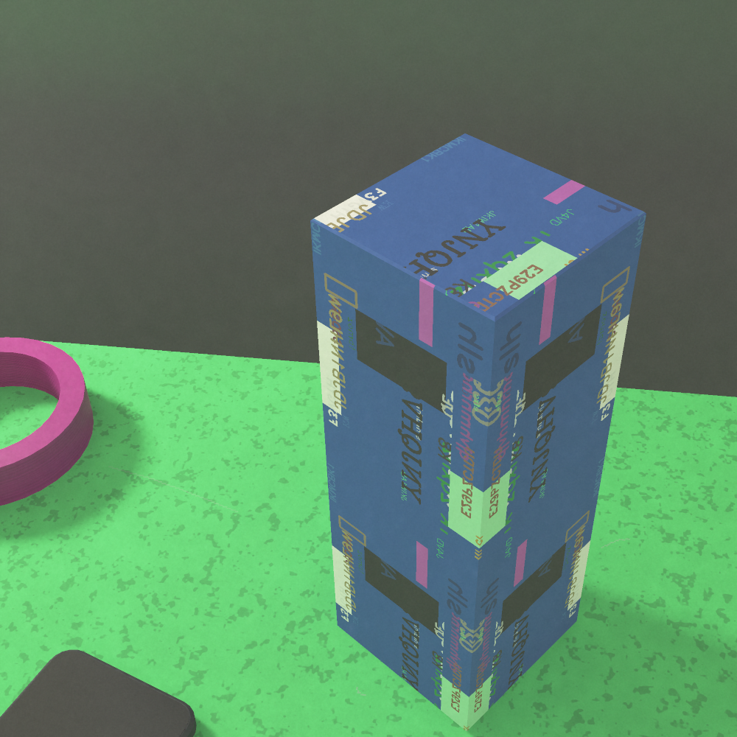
Please identify which of the box seen at (x=468, y=409) and point (x=127, y=730) is nearest the camera.
Checking the box seen at (x=468, y=409) against point (x=127, y=730), the one with less depth is the box seen at (x=468, y=409).

What is the depth value of point (x=95, y=683)? No need to be exact.
By my estimate, point (x=95, y=683) is 44 cm from the camera.

Can you see whether point (x=382, y=218) or point (x=30, y=701) is farther from the camera?
For point (x=382, y=218) versus point (x=30, y=701), the deeper object is point (x=30, y=701).

For point (x=281, y=289) and point (x=544, y=528), which is farther from the camera?
Between point (x=281, y=289) and point (x=544, y=528), the object deeper in the scene is point (x=281, y=289).

How far does the camera sit from point (x=366, y=629)? No need to be exact.
The estimated depth of point (x=366, y=629) from the camera is 45 cm.

